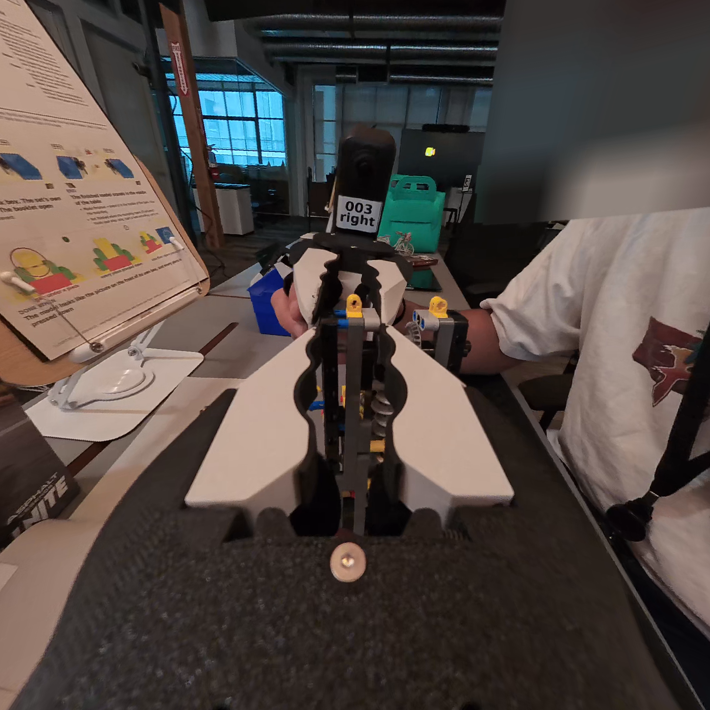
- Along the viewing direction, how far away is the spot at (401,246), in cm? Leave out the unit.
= 134.3
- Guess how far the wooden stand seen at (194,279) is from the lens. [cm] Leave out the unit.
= 50.0
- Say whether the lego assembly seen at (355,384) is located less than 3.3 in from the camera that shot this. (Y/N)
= N
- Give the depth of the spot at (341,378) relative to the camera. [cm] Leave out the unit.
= 44.6
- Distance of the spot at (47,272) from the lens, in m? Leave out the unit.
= 0.312
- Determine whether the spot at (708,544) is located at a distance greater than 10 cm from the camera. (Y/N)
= Y
